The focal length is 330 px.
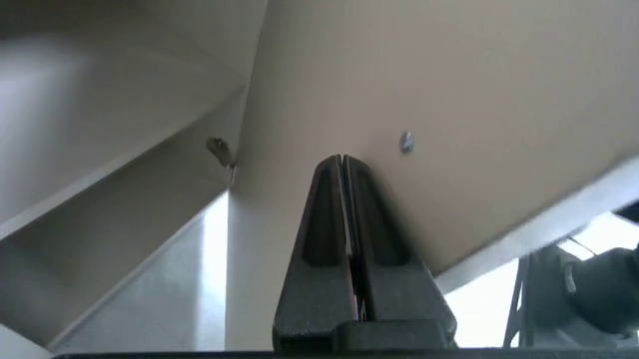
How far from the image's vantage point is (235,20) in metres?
0.383

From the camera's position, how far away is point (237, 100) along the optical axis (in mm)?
452

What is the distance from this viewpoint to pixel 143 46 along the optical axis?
38.1cm

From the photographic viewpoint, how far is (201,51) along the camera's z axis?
423mm

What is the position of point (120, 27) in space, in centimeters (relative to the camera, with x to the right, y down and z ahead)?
(-23.3, -18.5, 37.8)

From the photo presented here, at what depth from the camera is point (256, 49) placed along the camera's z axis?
403mm

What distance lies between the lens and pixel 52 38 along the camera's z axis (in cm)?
32.7

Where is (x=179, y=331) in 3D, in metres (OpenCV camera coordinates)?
(-0.280, 0.299, 0.649)

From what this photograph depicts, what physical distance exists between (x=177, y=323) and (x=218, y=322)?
0.267ft

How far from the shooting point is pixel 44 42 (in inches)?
12.64

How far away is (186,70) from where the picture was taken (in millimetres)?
398

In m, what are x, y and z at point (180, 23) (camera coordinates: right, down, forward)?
(-0.175, -0.204, 0.408)

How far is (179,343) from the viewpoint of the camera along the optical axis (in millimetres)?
636
